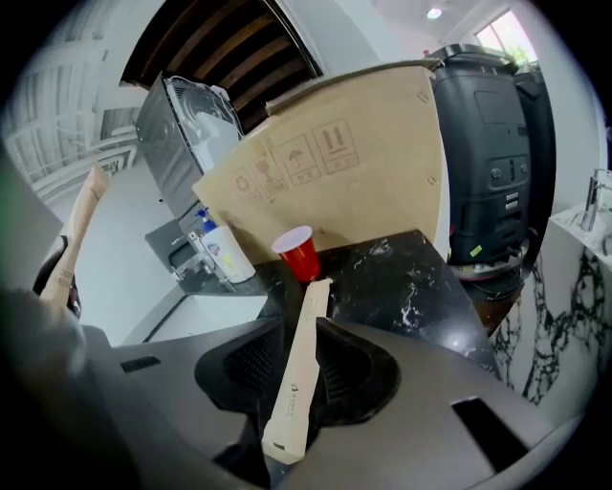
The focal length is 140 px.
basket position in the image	not in frame
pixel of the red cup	298,252
